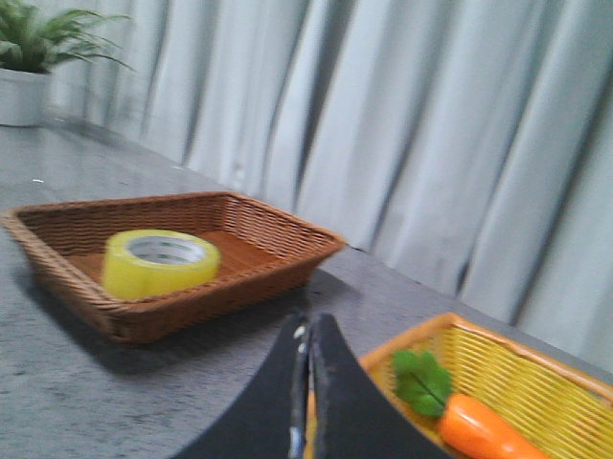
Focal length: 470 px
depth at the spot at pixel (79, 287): 378 mm.
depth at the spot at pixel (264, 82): 873 mm.
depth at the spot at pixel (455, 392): 452 mm.
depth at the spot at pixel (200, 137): 1049 mm.
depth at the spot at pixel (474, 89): 627 mm.
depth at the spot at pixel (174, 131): 1109 mm.
